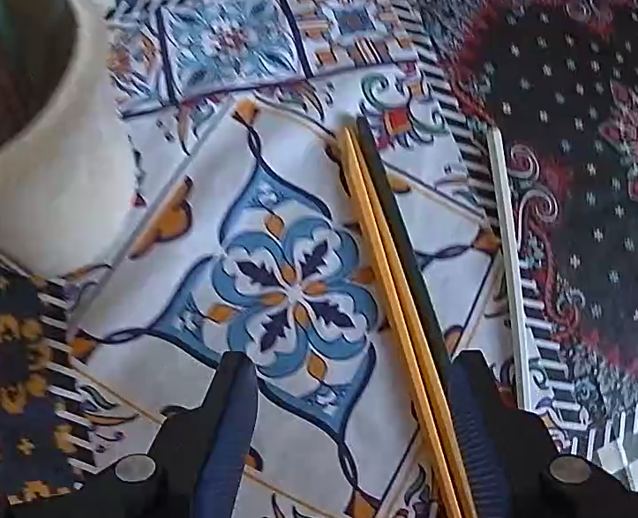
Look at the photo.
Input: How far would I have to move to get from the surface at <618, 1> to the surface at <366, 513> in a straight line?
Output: 364 mm
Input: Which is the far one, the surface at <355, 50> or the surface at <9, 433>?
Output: The surface at <355, 50>
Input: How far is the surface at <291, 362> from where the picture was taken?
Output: 213 mm
